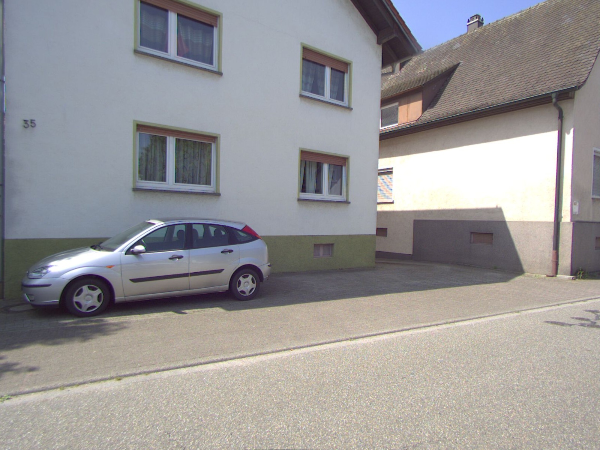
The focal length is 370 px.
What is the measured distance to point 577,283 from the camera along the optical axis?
32.5 feet

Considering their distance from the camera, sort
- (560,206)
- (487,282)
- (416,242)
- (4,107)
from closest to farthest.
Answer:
(4,107)
(487,282)
(560,206)
(416,242)

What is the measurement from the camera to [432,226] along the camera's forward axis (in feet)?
48.8

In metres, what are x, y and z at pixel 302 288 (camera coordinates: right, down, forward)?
(0.04, 1.28, 7.72)

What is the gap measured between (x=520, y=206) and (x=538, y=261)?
69.9 inches

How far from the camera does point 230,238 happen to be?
22.4ft

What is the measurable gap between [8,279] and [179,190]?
11.5 feet

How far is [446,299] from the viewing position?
24.9 feet

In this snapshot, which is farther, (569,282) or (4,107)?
(569,282)

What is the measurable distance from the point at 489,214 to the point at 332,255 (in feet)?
19.9

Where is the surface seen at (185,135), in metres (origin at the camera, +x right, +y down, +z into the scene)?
(-2.62, -1.96, 8.34)

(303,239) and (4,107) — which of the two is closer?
(4,107)

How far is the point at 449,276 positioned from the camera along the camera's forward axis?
10080mm

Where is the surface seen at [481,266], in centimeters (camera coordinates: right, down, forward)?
(612, 133, 1271)

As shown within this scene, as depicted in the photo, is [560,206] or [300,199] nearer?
[300,199]

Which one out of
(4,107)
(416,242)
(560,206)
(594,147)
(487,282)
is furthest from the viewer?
(416,242)

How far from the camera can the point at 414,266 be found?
11904 millimetres

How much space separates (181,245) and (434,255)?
11323mm

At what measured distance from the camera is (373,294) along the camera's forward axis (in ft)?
24.8

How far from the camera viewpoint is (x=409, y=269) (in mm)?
11254

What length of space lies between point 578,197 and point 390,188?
21.9 ft

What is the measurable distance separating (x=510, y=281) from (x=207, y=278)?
798cm

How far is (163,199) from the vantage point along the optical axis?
802cm
